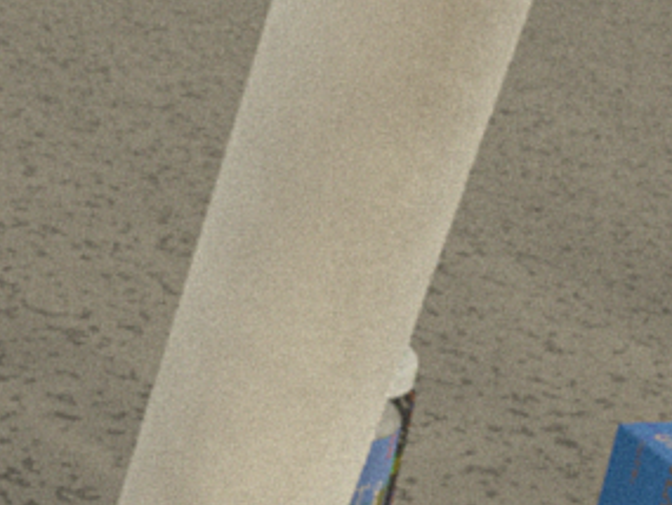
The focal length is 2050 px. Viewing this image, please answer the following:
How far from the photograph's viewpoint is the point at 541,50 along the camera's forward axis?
2.25 metres

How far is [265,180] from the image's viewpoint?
57.8 cm

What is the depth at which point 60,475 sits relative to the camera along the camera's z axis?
1051mm

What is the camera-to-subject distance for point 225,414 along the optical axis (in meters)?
0.60
